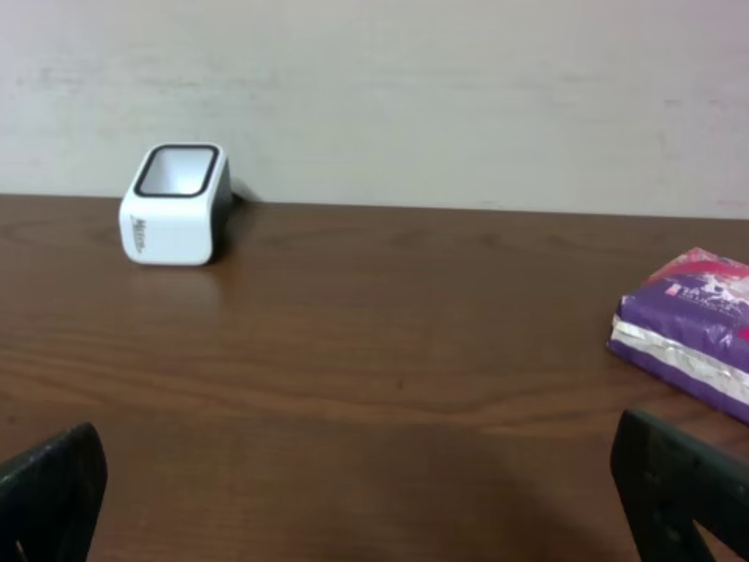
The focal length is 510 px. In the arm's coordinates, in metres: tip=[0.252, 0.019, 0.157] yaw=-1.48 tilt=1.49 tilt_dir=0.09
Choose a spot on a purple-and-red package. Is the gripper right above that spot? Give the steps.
Purple-and-red package: pixel (735, 333)
Where the gripper would land: below the picture
Error right in the picture ≈ 0.237 m
Error up in the picture ≈ 0.192 m
Picture right, in the arm's axes = (cos(yaw), sin(yaw)) = (cos(-1.48), sin(-1.48)) = (0.091, -0.996)
Picture up, in the arm's axes = (-sin(yaw), cos(yaw)) = (0.996, 0.091)
Move = error right · picture right + error up · picture up = 0.237 · (0.091, -0.996) + 0.192 · (0.996, 0.091) = (0.213, -0.219) m
Target = tip + move = (0.252, 0.019) + (0.213, -0.219) = (0.465, -0.200) m
Length of the move = √(0.213² + (-0.219)²) = 0.305 m
Lined up (within 0.02 m)? 0.305 ≥ 0.02, so no
